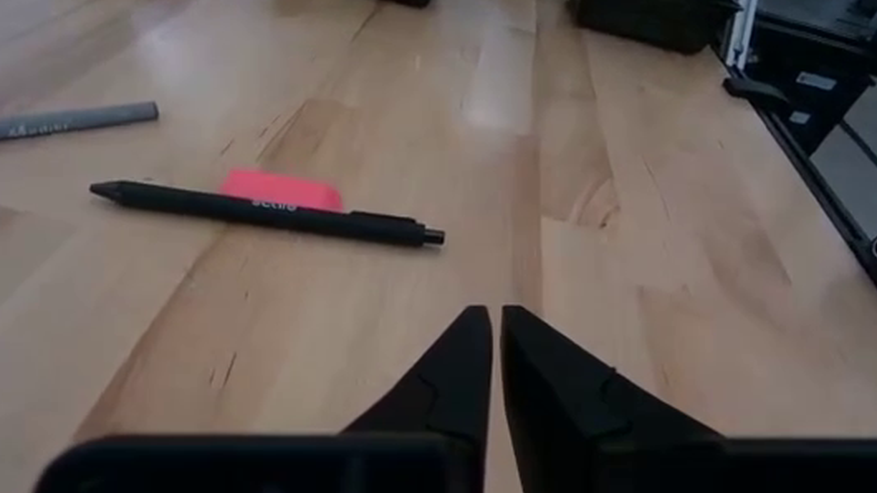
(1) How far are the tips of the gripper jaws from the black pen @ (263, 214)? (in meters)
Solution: 0.150
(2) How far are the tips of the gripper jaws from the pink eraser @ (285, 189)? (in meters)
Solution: 0.161
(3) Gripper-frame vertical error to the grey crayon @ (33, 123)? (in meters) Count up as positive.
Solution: 0.024
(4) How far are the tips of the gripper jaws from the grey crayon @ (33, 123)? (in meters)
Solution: 0.249
